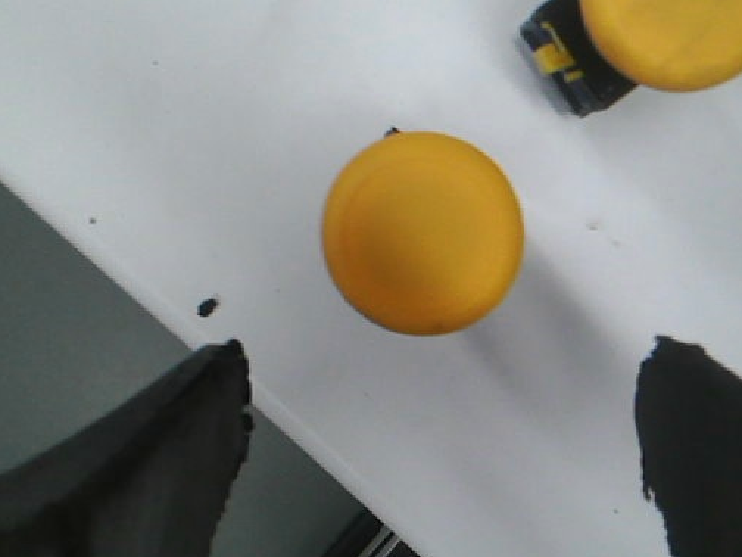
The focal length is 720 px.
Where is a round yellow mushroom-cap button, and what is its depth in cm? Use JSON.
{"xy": [423, 221], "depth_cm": 13.2}
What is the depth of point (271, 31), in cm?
20.2
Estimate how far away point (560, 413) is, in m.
0.21
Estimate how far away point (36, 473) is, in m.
0.07
